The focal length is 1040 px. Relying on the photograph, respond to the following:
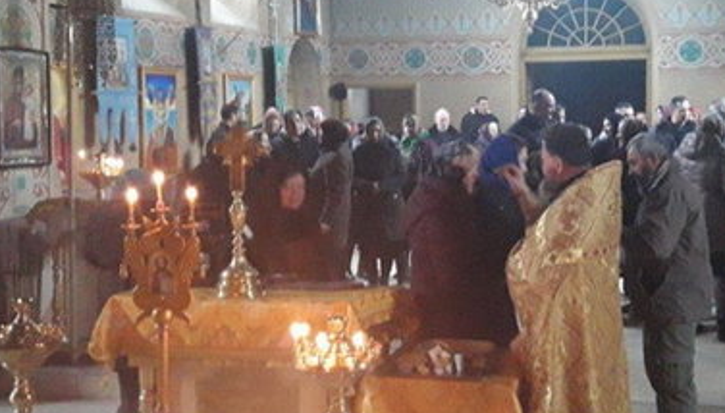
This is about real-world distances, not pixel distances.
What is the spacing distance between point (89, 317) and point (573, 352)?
4.11 m

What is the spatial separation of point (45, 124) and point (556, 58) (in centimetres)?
904

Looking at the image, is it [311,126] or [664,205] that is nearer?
[664,205]

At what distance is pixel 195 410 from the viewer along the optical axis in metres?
4.41

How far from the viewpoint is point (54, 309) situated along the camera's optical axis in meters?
7.32

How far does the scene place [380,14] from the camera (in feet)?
51.9

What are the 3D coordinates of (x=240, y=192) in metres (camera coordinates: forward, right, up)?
(4.37, -0.50, 0.06)

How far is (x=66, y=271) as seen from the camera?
23.4 feet

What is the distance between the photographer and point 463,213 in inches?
166

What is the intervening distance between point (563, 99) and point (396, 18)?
9.90ft

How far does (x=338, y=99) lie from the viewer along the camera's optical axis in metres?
15.1

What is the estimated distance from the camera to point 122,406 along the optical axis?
629cm

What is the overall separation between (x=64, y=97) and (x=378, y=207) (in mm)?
2987

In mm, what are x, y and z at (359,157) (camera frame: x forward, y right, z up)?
(8983, -20, 424)

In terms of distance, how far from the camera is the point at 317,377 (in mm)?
4191

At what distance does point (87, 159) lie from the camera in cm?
946

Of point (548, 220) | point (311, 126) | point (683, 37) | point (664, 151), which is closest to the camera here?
point (548, 220)

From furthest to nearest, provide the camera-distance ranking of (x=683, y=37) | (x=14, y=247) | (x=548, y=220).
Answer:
(x=683, y=37), (x=14, y=247), (x=548, y=220)

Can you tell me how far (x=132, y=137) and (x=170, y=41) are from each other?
4.42 feet

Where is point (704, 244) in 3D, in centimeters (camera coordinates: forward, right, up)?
(479, 160, -18)

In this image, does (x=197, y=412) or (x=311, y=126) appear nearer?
(x=197, y=412)

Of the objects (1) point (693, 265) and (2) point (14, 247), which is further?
(2) point (14, 247)

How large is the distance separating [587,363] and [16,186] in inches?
198
